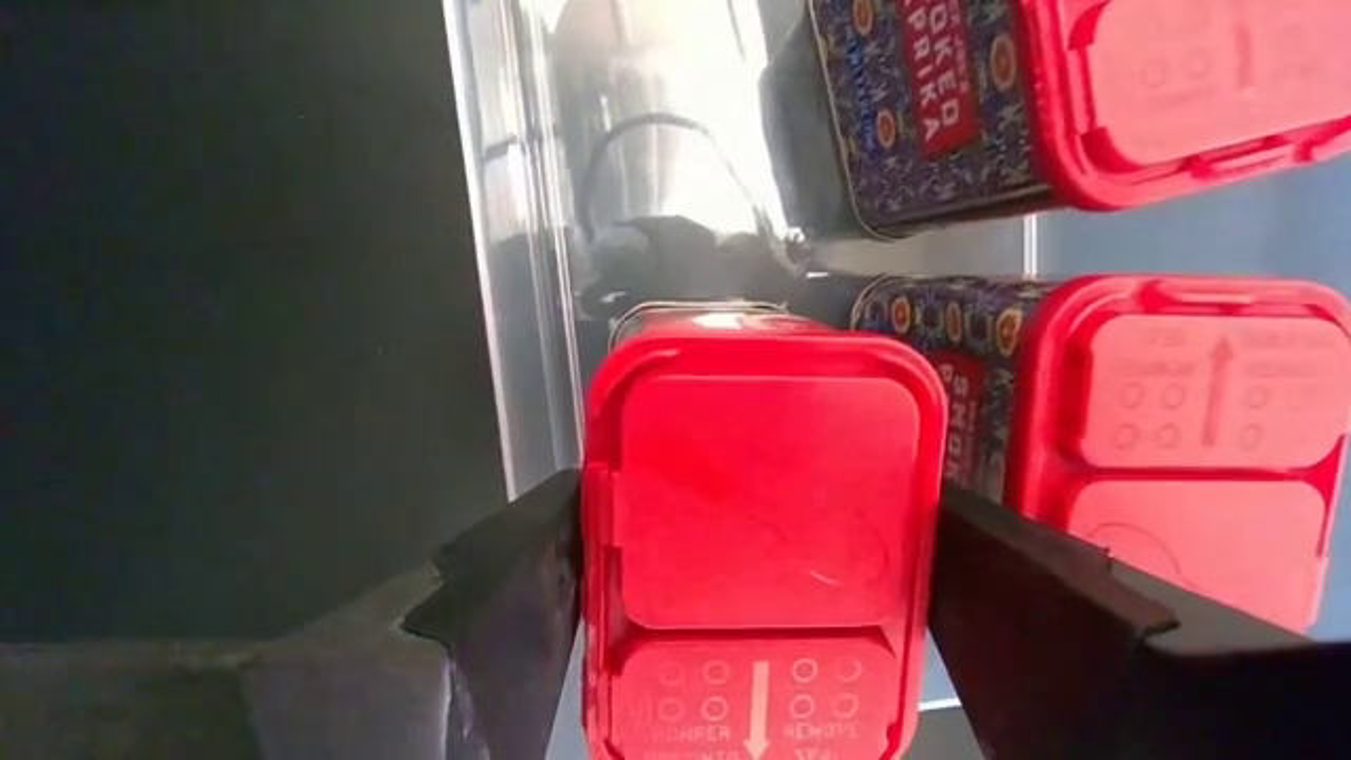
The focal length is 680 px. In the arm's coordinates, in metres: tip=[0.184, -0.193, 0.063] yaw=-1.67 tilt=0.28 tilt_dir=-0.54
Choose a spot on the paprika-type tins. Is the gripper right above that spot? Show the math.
Paprika-type tins: at (763, 552)
Going straight down, the gripper lands at: (755, 498)
Gap right in the picture ≈ -0.004 m
Gap up in the picture ≈ 0.000 m
Picture right, in the arm's axes = (cos(yaw), sin(yaw)) = (cos(-1.67), sin(-1.67)) = (-0.099, -0.995)
Picture up, in the arm's axes = (-sin(yaw), cos(yaw)) = (0.995, -0.099)
Move = gap right × picture right + gap up × picture up = -0.004 × (-0.099, -0.995) + 0.000 × (0.995, -0.099) = (0.000, 0.004) m
Target = tip + move = (0.184, -0.193) + (0.000, 0.004) = (0.184, -0.189) m
Distance to move = √(0.000² + 0.004²) = 0.004 m
Lined up (within 0.02 m)? 0.004 < 0.02, so yes
